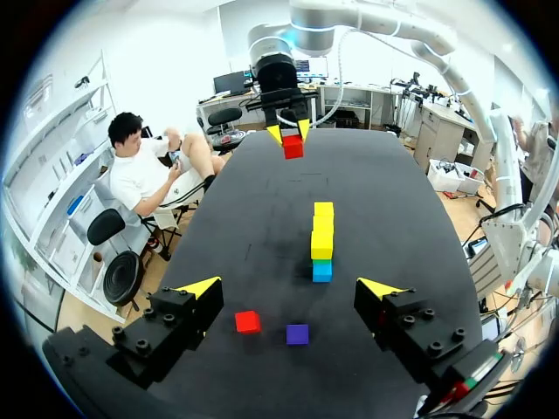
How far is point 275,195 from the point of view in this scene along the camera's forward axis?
465 millimetres

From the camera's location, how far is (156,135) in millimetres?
1591

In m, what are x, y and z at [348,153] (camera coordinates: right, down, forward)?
(0.206, -0.207, 0.585)

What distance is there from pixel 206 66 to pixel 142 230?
112.76 inches

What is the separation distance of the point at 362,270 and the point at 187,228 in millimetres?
411

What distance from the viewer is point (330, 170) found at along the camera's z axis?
519mm

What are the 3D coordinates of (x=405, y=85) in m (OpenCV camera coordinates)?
(1.501, -1.629, 1.557)

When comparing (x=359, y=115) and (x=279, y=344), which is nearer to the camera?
(x=279, y=344)

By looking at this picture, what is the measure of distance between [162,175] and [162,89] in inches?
61.50

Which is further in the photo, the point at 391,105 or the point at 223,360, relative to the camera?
the point at 391,105

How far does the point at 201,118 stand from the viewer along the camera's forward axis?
2146 mm

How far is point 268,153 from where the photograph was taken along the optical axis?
2.077 ft

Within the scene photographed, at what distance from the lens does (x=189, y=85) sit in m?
1.953

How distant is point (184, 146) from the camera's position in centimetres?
103.6

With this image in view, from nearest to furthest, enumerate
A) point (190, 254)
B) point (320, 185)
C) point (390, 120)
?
point (190, 254), point (320, 185), point (390, 120)

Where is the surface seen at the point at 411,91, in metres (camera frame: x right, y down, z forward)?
(1.436, -1.420, 1.412)

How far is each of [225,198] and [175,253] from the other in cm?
19.9

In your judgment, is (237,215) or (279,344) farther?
(237,215)

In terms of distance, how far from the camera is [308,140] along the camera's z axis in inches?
26.66

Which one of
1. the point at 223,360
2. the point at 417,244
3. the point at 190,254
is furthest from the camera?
the point at 190,254

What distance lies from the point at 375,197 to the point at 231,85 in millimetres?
3180

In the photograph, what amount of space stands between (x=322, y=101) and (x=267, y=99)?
2.458 m

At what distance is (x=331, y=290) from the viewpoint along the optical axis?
0.285 meters
